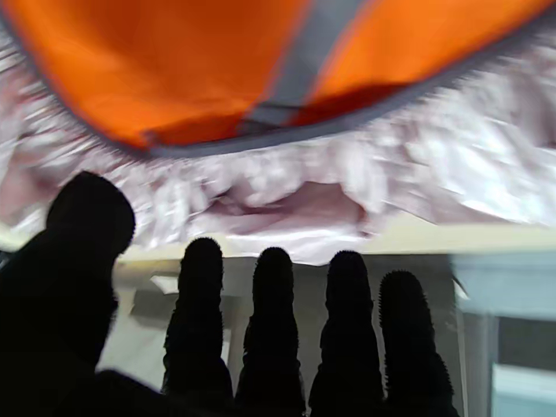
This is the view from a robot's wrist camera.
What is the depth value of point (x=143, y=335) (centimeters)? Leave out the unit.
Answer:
73.5
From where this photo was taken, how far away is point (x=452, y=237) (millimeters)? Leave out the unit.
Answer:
361
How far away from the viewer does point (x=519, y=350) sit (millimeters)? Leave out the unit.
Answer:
348
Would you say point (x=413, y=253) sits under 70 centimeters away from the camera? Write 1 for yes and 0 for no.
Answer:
1
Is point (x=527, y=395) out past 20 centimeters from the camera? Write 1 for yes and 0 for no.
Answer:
1
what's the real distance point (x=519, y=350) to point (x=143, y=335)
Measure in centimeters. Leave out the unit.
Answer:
71.7
